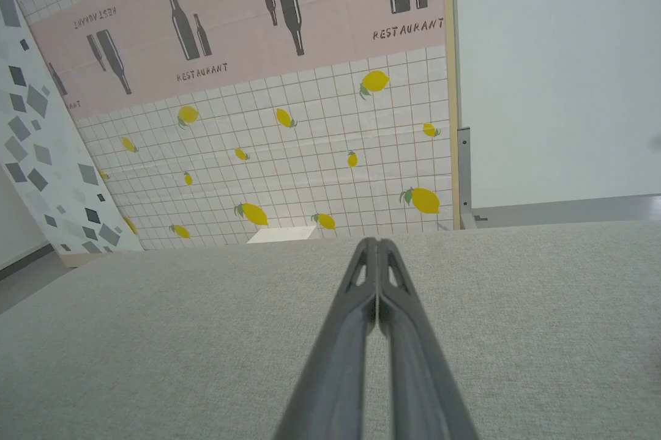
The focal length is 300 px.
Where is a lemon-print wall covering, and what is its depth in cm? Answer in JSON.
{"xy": [306, 147], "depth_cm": 92.4}
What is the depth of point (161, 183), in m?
1.078
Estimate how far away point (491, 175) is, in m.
1.043
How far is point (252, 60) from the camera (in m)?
0.834
